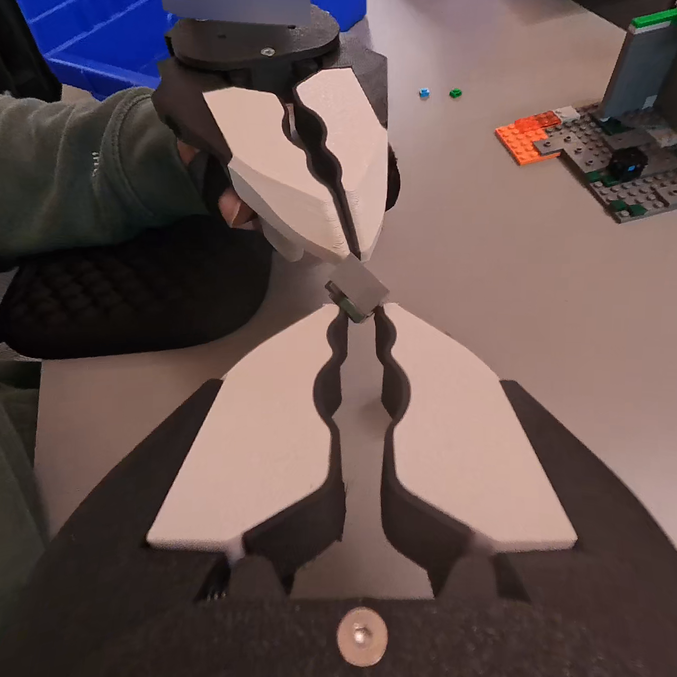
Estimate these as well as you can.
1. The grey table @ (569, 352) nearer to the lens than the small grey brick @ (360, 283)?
no
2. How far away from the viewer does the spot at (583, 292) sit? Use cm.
24.9 centimeters
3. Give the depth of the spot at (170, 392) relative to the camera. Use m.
0.260 meters
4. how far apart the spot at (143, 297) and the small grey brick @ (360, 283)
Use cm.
19.6 centimeters
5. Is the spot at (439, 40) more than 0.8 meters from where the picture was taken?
no
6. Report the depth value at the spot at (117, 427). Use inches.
10.0 inches
